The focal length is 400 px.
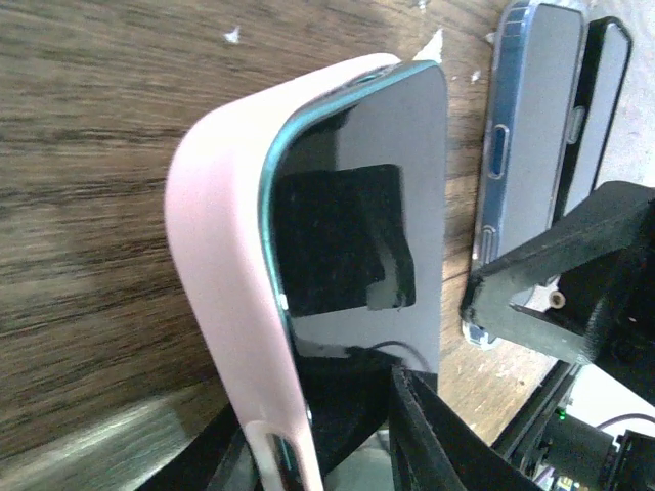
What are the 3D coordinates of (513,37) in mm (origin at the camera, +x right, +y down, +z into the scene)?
(63, -73, 138)

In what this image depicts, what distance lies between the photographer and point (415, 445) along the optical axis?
0.219 ft

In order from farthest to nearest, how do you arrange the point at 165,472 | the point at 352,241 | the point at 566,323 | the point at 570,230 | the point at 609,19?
the point at 609,19, the point at 566,323, the point at 570,230, the point at 352,241, the point at 165,472

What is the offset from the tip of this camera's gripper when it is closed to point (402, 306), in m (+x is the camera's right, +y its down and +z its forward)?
(0.016, -0.021, 0.001)

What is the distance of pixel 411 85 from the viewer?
0.269 ft

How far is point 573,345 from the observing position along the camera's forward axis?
0.14 meters

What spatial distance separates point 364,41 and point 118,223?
70mm

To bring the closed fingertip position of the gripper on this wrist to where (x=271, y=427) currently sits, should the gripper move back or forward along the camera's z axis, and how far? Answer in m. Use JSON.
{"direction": "back", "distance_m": 0.029}

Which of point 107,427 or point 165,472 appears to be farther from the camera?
point 107,427

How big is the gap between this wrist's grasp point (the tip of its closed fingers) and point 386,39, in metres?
0.09

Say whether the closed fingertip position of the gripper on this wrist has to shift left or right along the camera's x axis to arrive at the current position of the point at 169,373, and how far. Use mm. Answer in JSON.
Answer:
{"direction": "left", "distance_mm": 34}

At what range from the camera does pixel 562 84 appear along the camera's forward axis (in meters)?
0.18

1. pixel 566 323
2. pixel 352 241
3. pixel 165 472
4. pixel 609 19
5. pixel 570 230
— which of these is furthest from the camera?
pixel 609 19

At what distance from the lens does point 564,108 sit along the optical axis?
193 millimetres

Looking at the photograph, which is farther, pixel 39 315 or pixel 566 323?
pixel 566 323

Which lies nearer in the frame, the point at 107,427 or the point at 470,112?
the point at 107,427

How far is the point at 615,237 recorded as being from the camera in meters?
0.12

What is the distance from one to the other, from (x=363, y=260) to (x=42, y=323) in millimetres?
55

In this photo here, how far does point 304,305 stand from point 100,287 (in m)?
0.03

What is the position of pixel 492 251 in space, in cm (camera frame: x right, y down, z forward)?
(6.9, 0.1, 17.2)

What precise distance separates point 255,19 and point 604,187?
0.12 metres

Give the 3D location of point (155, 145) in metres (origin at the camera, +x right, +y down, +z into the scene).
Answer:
(-0.030, -0.017, 0.067)

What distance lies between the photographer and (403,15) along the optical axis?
10.3 centimetres

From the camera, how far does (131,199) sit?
0.07 metres

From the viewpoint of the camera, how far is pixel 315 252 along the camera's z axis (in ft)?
0.22

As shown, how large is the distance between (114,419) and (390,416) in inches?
2.27

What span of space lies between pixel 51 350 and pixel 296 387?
0.04 meters
